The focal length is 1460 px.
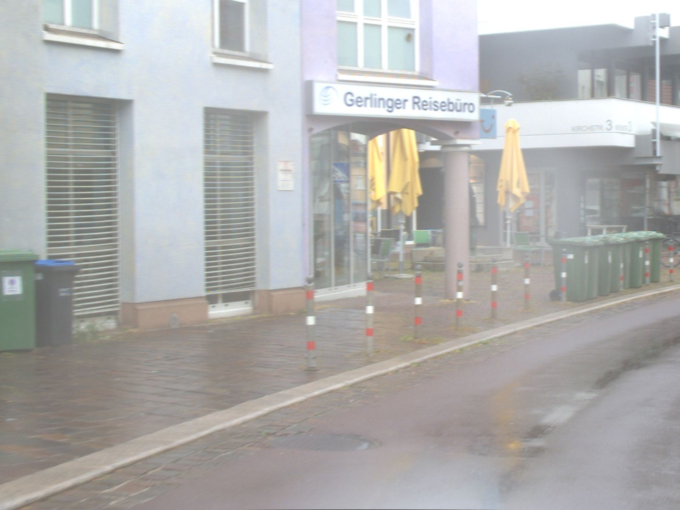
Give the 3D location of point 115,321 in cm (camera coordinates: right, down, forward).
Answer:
(-268, 79, 1744)

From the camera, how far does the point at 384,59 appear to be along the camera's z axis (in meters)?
22.8

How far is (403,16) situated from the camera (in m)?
23.0

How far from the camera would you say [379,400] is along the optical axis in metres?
12.3

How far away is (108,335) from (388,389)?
5.10 m

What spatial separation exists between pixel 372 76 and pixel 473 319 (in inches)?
191

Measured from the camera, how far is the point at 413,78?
22.6 m

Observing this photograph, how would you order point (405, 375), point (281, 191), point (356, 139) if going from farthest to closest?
point (356, 139)
point (281, 191)
point (405, 375)

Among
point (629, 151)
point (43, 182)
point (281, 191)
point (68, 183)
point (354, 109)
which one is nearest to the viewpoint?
point (43, 182)

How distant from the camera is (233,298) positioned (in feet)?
65.4

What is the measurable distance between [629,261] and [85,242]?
1289 centimetres

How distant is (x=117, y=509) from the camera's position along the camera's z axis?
25.4ft

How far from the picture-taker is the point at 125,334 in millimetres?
16835

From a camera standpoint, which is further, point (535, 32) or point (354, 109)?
point (535, 32)

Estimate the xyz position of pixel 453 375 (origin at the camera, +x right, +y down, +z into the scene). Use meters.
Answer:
(1.11, 1.17, 14.22)

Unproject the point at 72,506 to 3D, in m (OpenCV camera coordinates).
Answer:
(-1.40, 1.31, 7.66)

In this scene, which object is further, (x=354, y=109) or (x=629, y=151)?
(x=629, y=151)

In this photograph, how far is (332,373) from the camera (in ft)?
45.2

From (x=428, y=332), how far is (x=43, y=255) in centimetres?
477

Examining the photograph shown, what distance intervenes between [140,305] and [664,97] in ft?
124

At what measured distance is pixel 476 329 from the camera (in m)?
18.7

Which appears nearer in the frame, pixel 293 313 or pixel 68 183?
pixel 68 183

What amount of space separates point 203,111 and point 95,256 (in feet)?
8.55
